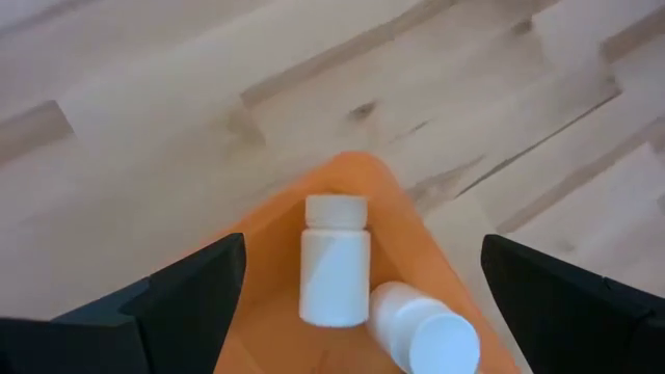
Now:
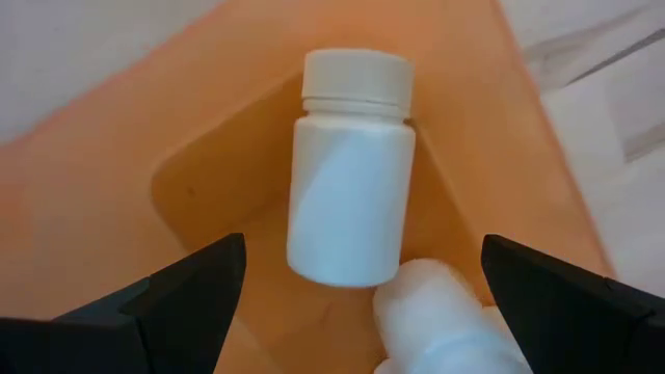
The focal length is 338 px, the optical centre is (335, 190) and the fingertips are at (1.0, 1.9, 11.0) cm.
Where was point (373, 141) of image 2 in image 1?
[348, 241]
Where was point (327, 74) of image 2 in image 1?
[319, 207]
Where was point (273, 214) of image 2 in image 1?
[282, 295]
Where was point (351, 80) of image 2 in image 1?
[335, 212]
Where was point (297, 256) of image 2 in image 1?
[310, 310]
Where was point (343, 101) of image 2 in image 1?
[329, 220]
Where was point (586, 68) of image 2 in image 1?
[465, 186]
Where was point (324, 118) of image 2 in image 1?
[319, 230]
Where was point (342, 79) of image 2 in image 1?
[330, 211]
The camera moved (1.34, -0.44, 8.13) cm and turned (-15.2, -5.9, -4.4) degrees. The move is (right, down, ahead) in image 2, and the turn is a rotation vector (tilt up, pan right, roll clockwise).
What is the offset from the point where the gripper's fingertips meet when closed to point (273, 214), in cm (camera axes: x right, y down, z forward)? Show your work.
Same point in image 1: (282, 295)
Lens distortion: small
Corrected for the turn = (282, 295) rotated by (15.2, 5.9, 4.4) degrees = (315, 199)
Disparity in x = 315 - 273 = 42 px
Pixels from centre = 315 - 335 = -20 px
Depth = (focal length * move right - pixels from centre * move ahead) / disparity = (338 * 1.34 - (-20) * 8.13) / 42 = (452.92 - (-162.6)) / 42 = 615.52 / 42 = 14.7 cm
Right of the camera = (x - centre x) * depth / focal length = (273 - 335) * 14.7 / 338 = -2.7 cm
Down from the camera = (y - centre y) * depth / focal length = (214 - 190) * 14.7 / 338 = 1.0 cm
From the fingertips = (right, down, depth) - fingertips = (-2.7, 1.0, 14.7) - (1.0, 1.9, 11.0) = (-3.7, -0.9, 3.7) cm
Between the fingers? no
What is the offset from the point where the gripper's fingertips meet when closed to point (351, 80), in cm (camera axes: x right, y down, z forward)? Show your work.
Same point in image 1: (335, 212)
Lens distortion: small
Corrected for the turn = (335, 212) rotated by (15.2, 5.9, 4.4) degrees = (372, 123)
Disparity in y = 123 - 80 = 43 px
Pixels from centre = 123 - 190 = -67 px
Depth = (focal length * move down - pixels from centre * move ahead) / disparity = (338 * (-0.44) - (-67) * 8.13) / 43 = (-148.72 - (-544.71)) / 43 = 395.99 / 43 = 9.2 cm
Right of the camera = (x - centre x) * depth / focal length = (351 - 335) * 9.2 / 338 = 0.4 cm
Down from the camera = (y - centre y) * depth / focal length = (80 - 190) * 9.2 / 338 = -3.0 cm
From the fingertips = (right, down, depth) - fingertips = (0.4, -3.0, 9.2) - (1.0, 1.9, 11.0) = (-0.6, -4.9, -1.8) cm
Between the fingers? no
